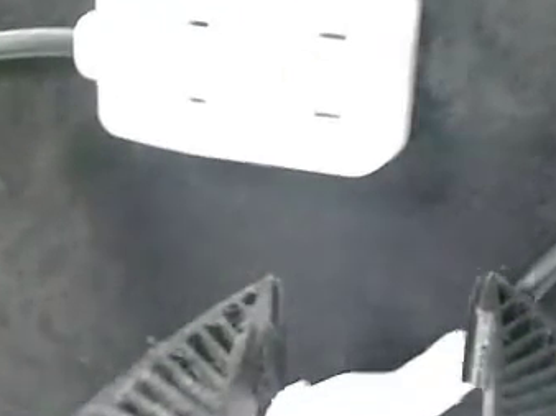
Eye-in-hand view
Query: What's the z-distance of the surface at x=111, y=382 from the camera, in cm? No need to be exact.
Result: 16 centimeters
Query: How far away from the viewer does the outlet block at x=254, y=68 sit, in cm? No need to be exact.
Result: 12 centimeters
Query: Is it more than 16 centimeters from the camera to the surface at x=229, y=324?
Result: no
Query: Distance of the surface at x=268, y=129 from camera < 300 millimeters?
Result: yes
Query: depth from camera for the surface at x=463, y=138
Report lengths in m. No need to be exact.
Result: 0.13 meters
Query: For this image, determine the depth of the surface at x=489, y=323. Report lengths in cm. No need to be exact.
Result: 11 centimeters
